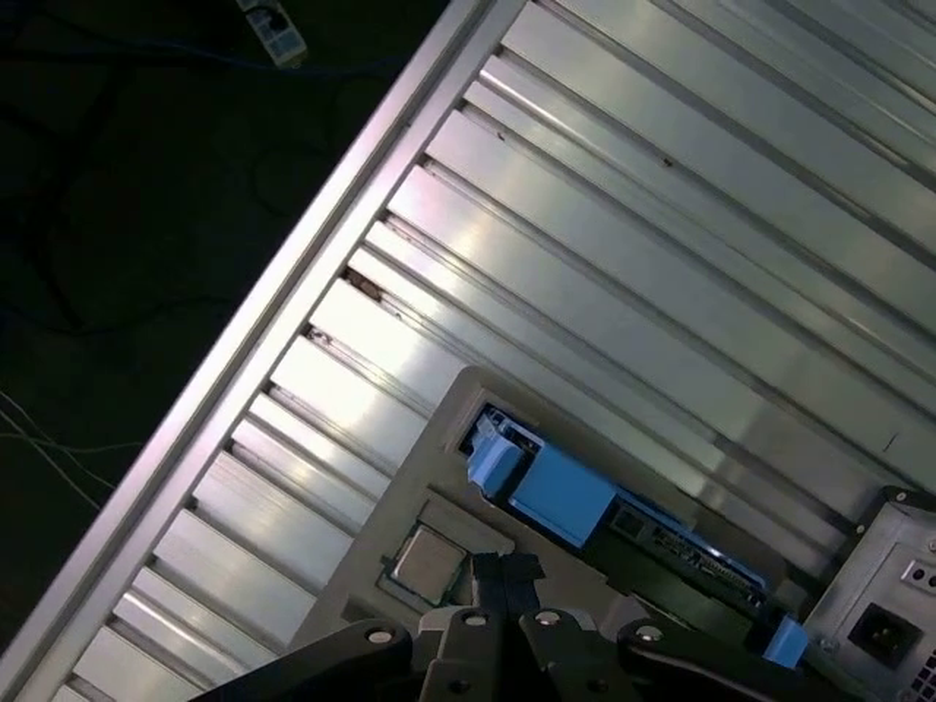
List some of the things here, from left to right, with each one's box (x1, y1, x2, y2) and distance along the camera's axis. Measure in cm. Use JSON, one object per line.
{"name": "white power strip", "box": [237, 0, 307, 67], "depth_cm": 115.3}
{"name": "blue and black module", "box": [462, 405, 772, 620], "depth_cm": 17.7}
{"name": "metal power supply unit", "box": [804, 488, 936, 702], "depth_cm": 30.1}

